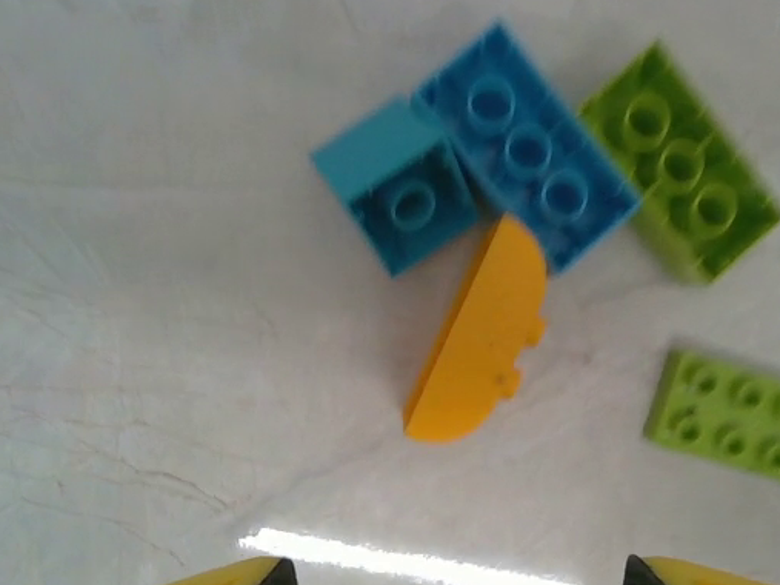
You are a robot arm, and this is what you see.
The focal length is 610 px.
From the viewpoint of someone looking back toward the camera, is the green lego at (708, 208) on their right or left?
=> Left.
Suppose the blue lego at (391, 170) gets packed so it sits right over the green lego at (708, 208). In the photo, does the blue lego at (391, 170) move left or right?
=> Right.
